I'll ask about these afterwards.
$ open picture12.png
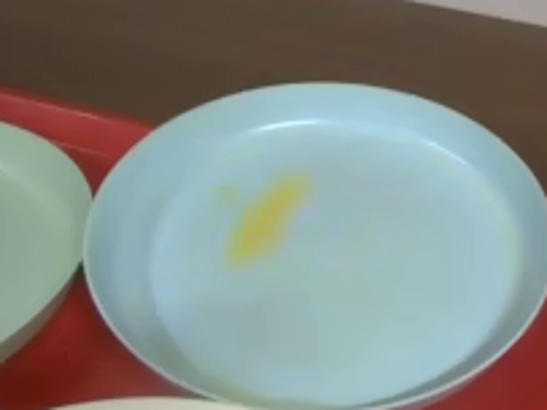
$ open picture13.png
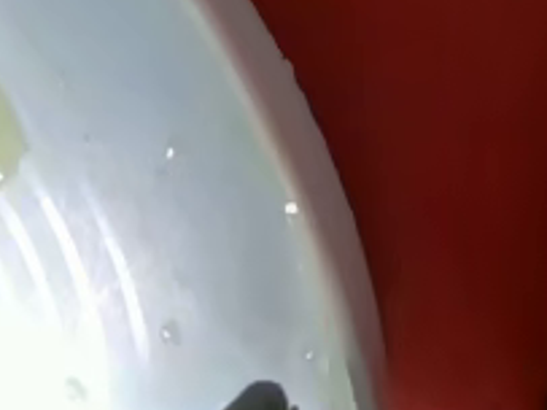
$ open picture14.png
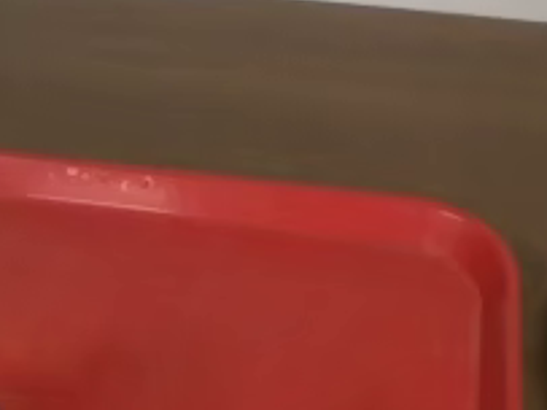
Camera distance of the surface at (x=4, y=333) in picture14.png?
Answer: Measured from the camera, the surface at (x=4, y=333) in picture14.png is 35.3 centimeters away.
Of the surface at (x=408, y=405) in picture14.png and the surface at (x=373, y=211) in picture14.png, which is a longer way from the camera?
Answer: Of the surface at (x=408, y=405) in picture14.png and the surface at (x=373, y=211) in picture14.png, the one with the larger depth is the surface at (x=373, y=211) in picture14.png.
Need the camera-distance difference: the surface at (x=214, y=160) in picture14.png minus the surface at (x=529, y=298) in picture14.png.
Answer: How much farther the surface at (x=214, y=160) in picture14.png is than the surface at (x=529, y=298) in picture14.png from the camera: 9.1 centimeters.
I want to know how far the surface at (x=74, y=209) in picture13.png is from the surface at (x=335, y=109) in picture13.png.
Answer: Between the surface at (x=74, y=209) in picture13.png and the surface at (x=335, y=109) in picture13.png, the distance is 3.6 centimeters.
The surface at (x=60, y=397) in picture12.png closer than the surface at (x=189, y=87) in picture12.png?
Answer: Yes
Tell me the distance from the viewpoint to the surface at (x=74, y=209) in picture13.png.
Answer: The distance between the lens and the surface at (x=74, y=209) in picture13.png is 11.2 centimeters.
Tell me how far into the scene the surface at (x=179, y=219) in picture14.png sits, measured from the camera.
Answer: The estimated depth of the surface at (x=179, y=219) in picture14.png from the camera is 41.0 centimeters.
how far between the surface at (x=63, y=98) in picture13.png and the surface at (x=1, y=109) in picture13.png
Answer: Measured in 3D, the distance from the surface at (x=63, y=98) in picture13.png to the surface at (x=1, y=109) in picture13.png is 1.0 centimeters.
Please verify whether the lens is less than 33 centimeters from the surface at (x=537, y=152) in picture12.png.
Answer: No
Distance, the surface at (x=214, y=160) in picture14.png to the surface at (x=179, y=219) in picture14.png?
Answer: The distance from the surface at (x=214, y=160) in picture14.png to the surface at (x=179, y=219) in picture14.png is 5.4 centimeters.
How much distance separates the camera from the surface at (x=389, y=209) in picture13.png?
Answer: The camera is separated from the surface at (x=389, y=209) in picture13.png by 9.9 centimeters.
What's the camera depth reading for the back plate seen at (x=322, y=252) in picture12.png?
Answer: Looking through the camera, the back plate seen at (x=322, y=252) in picture12.png is about 37.0 centimeters away.
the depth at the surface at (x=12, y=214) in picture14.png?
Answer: The photo places the surface at (x=12, y=214) in picture14.png at a depth of 41.5 centimeters.
